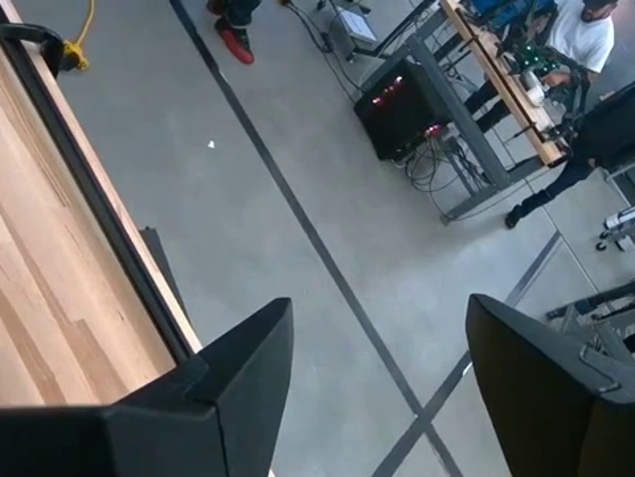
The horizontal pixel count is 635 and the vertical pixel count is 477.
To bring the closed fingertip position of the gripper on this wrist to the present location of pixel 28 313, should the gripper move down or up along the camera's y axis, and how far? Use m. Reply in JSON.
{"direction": "down", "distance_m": 0.064}

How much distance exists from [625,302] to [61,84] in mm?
3583

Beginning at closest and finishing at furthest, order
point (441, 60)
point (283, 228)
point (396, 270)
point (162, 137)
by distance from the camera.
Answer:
point (162, 137) < point (283, 228) < point (396, 270) < point (441, 60)

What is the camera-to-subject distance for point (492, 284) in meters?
3.099

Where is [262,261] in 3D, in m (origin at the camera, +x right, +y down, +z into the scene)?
(-0.235, 0.100, 1.871)

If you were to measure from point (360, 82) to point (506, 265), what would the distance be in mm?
1831

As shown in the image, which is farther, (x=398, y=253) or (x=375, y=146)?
(x=375, y=146)

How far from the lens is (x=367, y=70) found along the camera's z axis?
11.049ft

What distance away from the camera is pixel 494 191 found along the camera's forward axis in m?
2.766

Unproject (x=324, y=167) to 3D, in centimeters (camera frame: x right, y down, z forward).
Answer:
(4.4, -40.6, 246.8)

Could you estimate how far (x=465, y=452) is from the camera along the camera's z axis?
6.861ft

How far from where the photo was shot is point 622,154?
3.133 m

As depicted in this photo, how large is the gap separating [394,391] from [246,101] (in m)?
1.648

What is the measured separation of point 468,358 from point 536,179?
7.200 feet

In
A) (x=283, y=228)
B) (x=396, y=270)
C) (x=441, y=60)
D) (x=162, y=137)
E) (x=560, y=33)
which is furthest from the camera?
(x=441, y=60)

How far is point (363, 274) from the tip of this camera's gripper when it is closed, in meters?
2.151

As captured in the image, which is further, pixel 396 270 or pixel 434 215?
pixel 434 215

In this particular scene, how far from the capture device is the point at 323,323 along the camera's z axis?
1.919 m

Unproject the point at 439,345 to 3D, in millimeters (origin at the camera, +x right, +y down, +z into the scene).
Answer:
(685, 595, 2367)

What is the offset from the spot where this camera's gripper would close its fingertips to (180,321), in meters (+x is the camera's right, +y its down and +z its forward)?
(-0.197, 0.091, 0.470)

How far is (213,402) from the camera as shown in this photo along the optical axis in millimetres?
59

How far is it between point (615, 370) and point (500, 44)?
318.5cm

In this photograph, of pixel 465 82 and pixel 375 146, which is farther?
pixel 465 82

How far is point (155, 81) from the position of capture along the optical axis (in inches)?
77.51

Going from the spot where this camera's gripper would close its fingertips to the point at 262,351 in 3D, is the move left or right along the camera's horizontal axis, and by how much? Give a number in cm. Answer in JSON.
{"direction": "left", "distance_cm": 2.6}

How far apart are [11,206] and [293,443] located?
133.3 centimetres

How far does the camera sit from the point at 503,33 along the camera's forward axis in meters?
2.825
